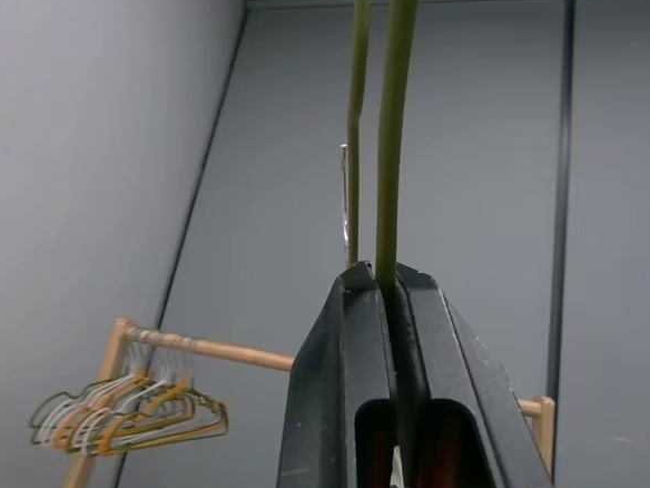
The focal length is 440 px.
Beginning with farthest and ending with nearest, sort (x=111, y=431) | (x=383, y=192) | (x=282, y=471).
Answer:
(x=111, y=431)
(x=383, y=192)
(x=282, y=471)

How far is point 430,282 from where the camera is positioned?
0.082m

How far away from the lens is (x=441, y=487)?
0.208 feet

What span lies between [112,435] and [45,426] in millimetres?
95

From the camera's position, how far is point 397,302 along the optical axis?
0.078 meters

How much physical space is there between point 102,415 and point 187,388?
0.496 ft

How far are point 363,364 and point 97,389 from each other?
0.795 m

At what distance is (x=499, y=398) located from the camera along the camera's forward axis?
0.209 feet

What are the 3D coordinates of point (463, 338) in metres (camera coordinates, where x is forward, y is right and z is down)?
(0.071, 0.023, 0.015)

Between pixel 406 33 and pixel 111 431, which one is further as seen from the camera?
pixel 111 431

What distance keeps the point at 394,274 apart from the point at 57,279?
112.3cm

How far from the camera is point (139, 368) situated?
79.3cm

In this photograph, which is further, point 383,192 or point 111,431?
point 111,431

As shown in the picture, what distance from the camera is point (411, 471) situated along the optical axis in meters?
0.064

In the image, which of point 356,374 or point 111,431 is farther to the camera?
point 111,431

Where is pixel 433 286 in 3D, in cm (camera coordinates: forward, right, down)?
(8.1, 2.0, 0.8)

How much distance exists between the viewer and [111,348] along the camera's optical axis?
788mm

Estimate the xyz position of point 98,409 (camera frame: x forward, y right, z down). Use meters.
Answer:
(0.677, -0.350, 0.256)

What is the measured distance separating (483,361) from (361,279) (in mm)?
26

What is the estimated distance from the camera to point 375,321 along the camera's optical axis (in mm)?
71

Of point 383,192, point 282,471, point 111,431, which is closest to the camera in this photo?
point 282,471

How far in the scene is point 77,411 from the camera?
66.2 cm

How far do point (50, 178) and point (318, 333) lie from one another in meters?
1.073
